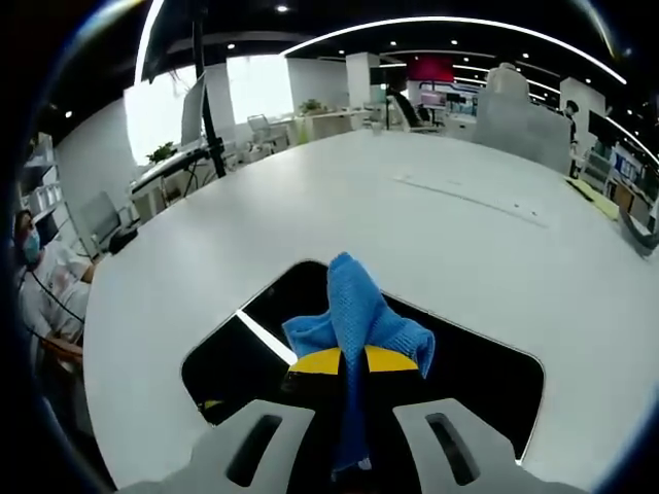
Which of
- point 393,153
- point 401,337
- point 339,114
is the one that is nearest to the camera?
point 401,337

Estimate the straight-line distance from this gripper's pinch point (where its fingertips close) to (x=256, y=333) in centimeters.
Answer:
7.8

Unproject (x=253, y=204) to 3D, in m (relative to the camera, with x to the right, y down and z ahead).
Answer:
(-0.151, -0.082, 0.338)

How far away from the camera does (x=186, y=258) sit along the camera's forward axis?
23.7 cm

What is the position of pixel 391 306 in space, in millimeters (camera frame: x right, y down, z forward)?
(35, 39, 153)

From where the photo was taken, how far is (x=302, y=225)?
0.868ft

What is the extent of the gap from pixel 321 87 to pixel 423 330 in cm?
649.1

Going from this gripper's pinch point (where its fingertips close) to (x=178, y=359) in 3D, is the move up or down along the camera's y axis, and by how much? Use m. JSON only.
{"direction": "down", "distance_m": 0.035}

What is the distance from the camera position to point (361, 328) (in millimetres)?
113

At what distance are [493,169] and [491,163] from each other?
0.069 m

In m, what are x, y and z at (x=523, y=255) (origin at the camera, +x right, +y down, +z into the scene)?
(0.203, 0.003, 0.183)

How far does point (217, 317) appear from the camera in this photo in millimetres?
163

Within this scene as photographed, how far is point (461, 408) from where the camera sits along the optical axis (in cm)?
5.0

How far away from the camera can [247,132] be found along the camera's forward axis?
398.3cm

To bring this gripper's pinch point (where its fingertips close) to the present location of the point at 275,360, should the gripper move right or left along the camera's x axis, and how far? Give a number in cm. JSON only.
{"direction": "left", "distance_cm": 5.7}

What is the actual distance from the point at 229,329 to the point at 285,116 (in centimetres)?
562.8

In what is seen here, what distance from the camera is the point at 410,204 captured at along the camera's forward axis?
0.939 feet

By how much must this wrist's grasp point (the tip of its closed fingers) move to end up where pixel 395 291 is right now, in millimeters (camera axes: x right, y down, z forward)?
(31, -24, 44)

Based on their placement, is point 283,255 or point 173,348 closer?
point 173,348

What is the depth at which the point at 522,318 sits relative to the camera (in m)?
0.128

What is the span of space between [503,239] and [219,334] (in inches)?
12.10

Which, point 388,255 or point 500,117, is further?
point 500,117

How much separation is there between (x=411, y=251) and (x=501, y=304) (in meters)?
0.103

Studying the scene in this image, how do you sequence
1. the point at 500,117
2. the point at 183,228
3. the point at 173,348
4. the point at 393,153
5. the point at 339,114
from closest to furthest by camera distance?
the point at 173,348 < the point at 183,228 < the point at 393,153 < the point at 500,117 < the point at 339,114

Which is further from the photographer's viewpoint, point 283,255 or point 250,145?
point 250,145

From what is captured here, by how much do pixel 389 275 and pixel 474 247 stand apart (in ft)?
0.341

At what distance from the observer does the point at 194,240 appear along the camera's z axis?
27.3 cm
